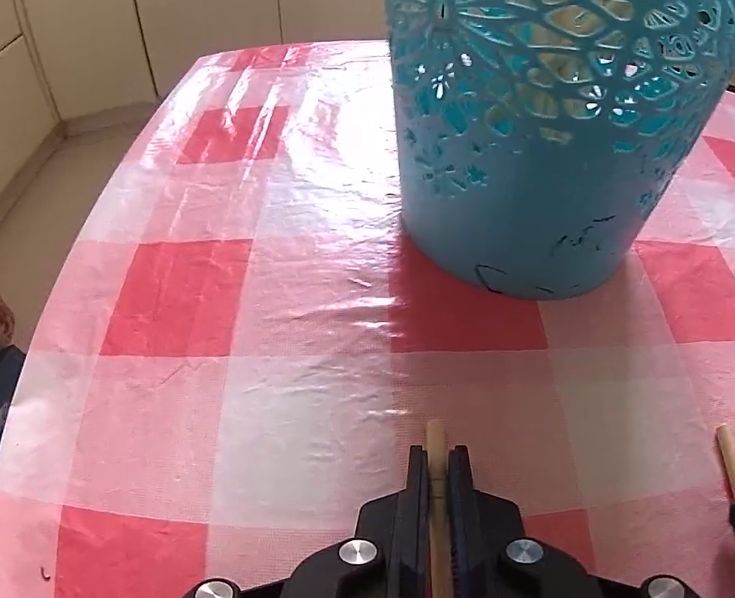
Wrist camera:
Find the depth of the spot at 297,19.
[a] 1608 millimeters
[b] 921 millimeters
[b] 921 millimeters
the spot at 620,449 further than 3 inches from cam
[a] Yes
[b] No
[a] Yes
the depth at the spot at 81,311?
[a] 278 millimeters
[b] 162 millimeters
[b] 162 millimeters
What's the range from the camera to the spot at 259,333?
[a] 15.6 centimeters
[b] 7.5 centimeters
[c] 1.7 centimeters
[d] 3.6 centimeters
[a] 15.6 centimeters
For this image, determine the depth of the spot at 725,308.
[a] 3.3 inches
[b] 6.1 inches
[b] 6.1 inches
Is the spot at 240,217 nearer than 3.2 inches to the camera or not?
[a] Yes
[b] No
[b] No
